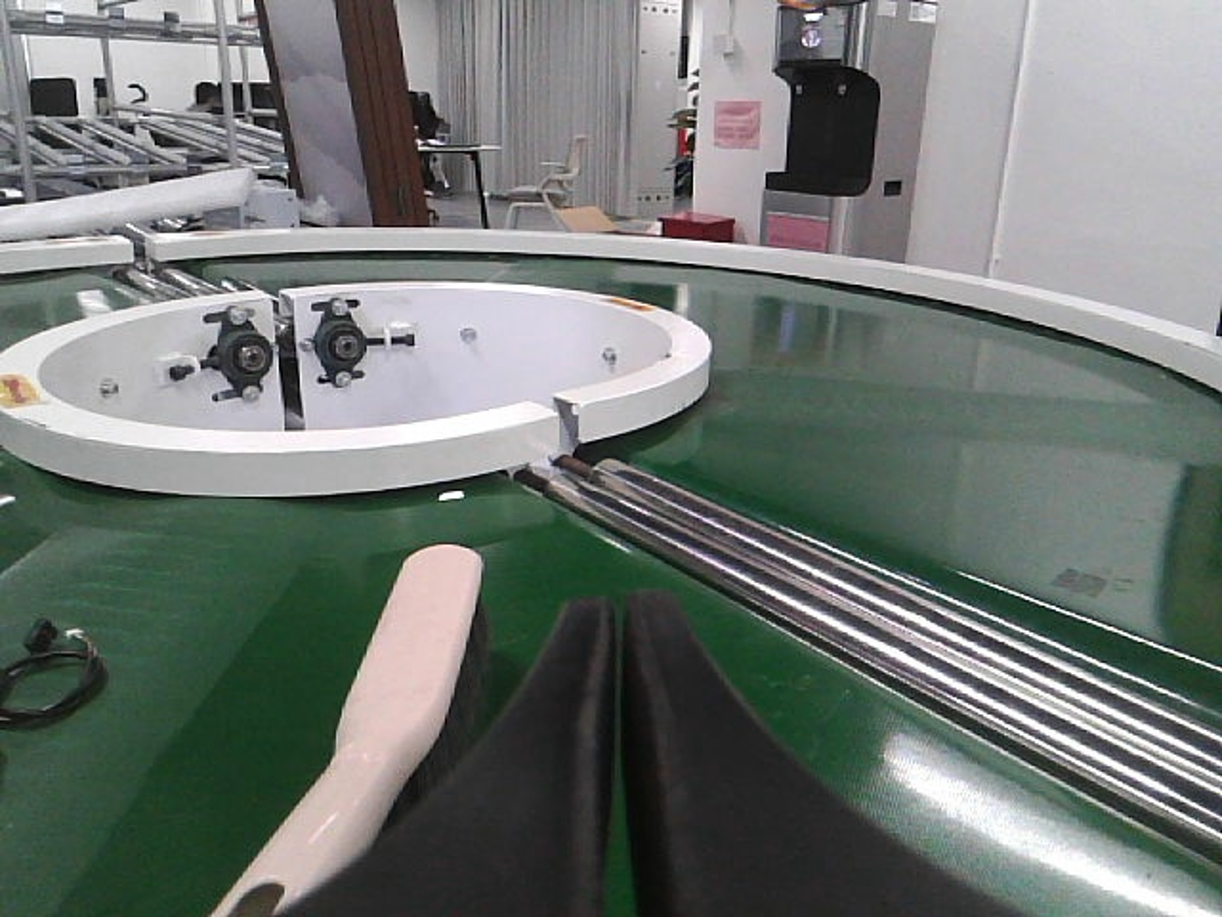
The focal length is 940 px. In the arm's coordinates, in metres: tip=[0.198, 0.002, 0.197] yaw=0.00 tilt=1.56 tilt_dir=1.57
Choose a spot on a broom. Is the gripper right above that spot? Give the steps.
Broom: at (400, 679)
Going straight down, the gripper lands: below the image
Error right in the image ≈ -0.071 m
Error up in the image ≈ 0.184 m
Image right, in the arm's axes = (cos(yaw), sin(yaw)) = (cos(0.00), sin(0.00)) = (1.000, 0.000)
Image up, in the arm's axes = (-sin(yaw), cos(yaw)) = (0.000, 1.000)
Move = error right × image right + error up × image up = -0.071 × (1.000, 0.000) + 0.184 × (0.000, 1.000) = (-0.071, 0.184) m
Target = tip + move = (0.198, 0.002) + (-0.071, 0.184) = (0.127, 0.186) m
Distance to move = √((-0.071)² + 0.184²) = 0.197 m
Lined up (within 0.02 m)? 0.197 ≥ 0.02, so no
